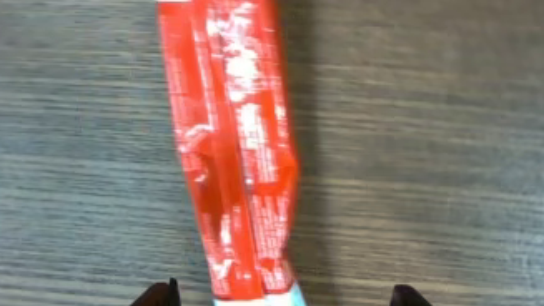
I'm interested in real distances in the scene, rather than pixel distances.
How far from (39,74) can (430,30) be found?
106 mm

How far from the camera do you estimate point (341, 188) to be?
155 millimetres

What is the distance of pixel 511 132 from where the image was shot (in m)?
0.140

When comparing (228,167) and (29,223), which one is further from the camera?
(29,223)

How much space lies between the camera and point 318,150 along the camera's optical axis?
15.0cm

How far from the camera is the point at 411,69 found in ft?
0.445

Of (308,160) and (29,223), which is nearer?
(308,160)

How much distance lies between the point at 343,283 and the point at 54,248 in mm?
94

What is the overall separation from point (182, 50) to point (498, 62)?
78 mm

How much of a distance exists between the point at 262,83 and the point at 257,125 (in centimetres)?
1.0

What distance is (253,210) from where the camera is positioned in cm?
14.0

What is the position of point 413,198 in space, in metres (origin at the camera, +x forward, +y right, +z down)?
(0.153, 0.040, 0.013)

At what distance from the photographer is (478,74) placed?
0.134 m

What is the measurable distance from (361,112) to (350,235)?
0.130ft

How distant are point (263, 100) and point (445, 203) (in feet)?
0.205

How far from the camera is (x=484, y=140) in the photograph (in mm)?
142

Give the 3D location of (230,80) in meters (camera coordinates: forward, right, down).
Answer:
(0.125, -0.010, -0.017)

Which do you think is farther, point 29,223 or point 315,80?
point 29,223

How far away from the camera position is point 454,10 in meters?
0.127

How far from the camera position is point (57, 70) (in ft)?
0.487

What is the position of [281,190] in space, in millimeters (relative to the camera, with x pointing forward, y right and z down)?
(138, 3, 9)
